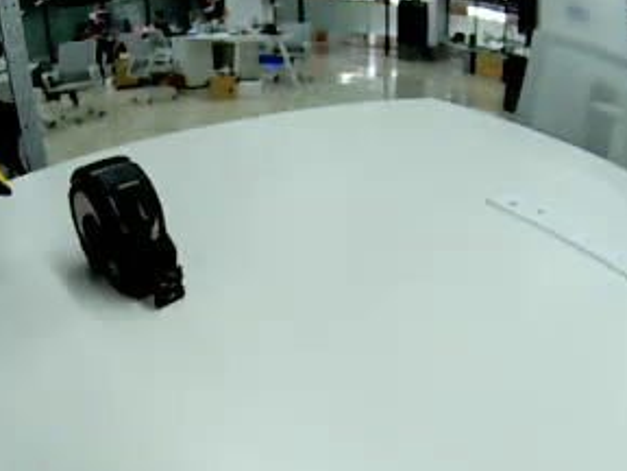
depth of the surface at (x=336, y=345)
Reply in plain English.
Its depth is about 0.261 metres.

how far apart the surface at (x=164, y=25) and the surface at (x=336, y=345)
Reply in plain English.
approx 5.984 metres

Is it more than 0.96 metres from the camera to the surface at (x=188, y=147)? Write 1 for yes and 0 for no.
0

